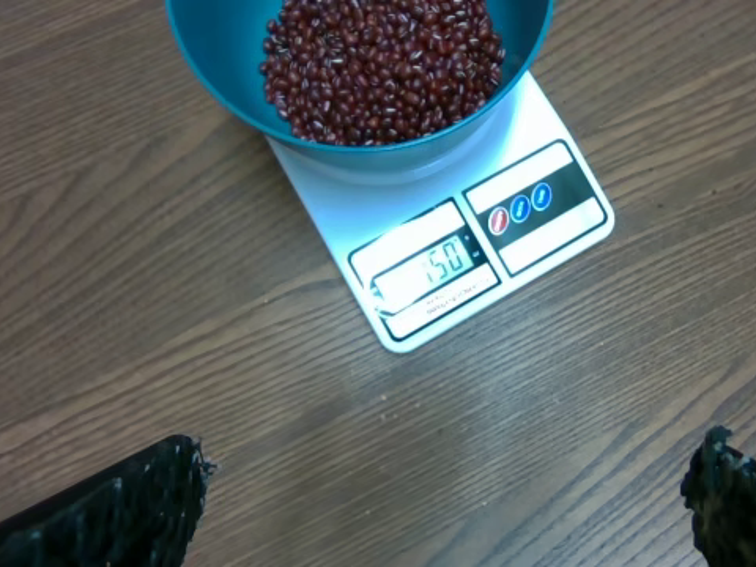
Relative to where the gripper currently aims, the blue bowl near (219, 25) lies 0.113 m left and 0.077 m up.
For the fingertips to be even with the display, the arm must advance 0.190 m.
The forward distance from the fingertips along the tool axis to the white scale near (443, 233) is 0.200 m.
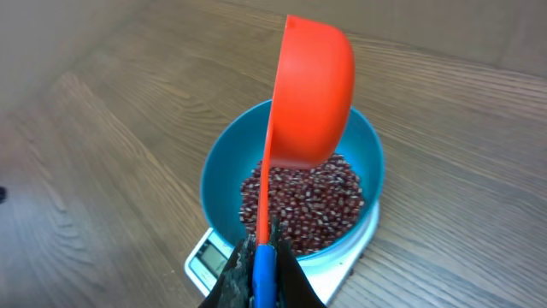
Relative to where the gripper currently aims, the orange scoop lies 0.017 m right and 0.057 m up.
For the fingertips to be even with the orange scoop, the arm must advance 0.039 m.
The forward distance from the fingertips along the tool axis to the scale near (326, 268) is 0.127 m.
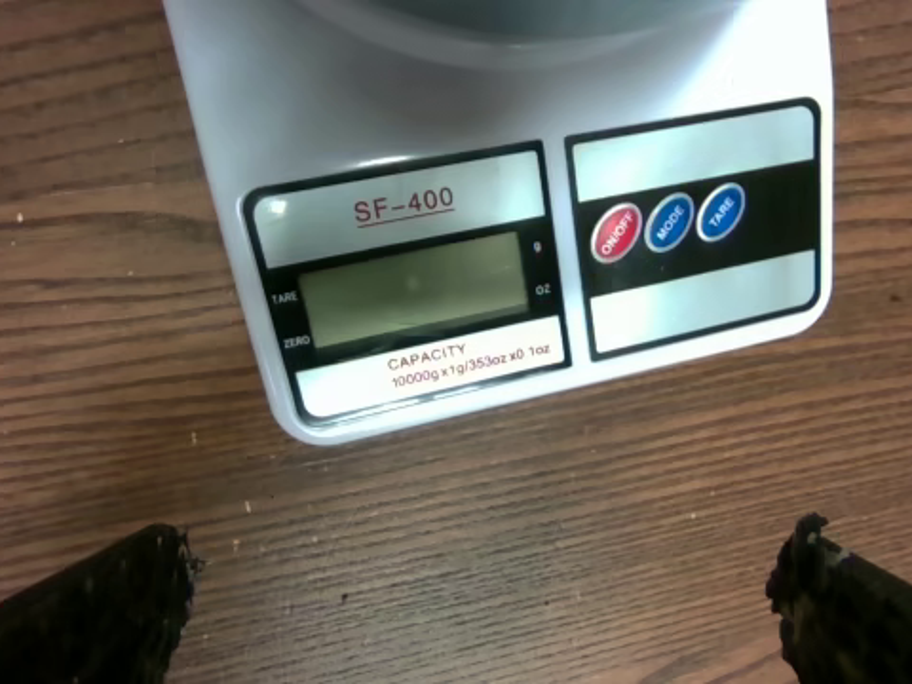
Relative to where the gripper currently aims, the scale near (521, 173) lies 0.007 m right and 0.044 m up.
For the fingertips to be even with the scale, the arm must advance 0.076 m.
